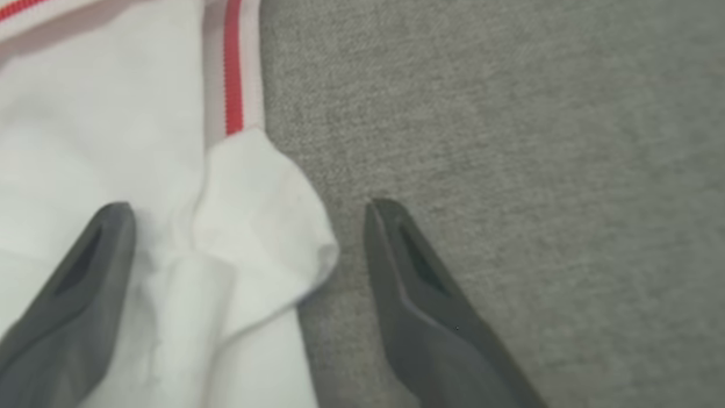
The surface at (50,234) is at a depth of 101 millimeters.
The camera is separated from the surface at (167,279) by 99 millimeters.
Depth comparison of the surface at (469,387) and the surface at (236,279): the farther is the surface at (236,279).
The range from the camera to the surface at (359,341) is 101 millimeters.
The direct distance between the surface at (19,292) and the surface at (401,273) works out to 68 millimeters.
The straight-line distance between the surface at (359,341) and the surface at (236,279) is 23 millimeters.
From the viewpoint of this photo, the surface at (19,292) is 98 millimeters away.
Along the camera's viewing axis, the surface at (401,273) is 88 millimeters out.
